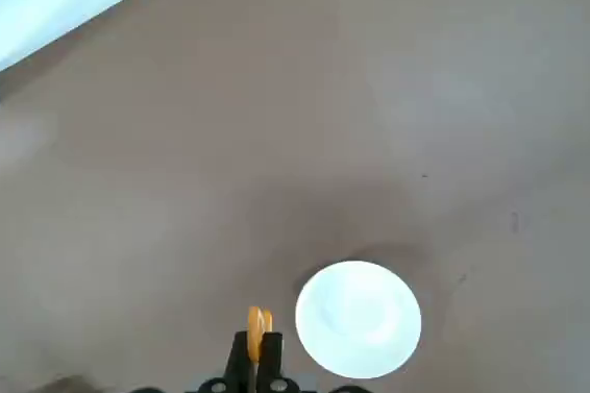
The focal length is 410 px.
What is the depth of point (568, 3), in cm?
35.5
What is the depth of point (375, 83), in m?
0.40
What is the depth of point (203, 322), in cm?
47.6
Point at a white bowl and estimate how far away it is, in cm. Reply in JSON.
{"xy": [358, 311], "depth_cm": 42.6}
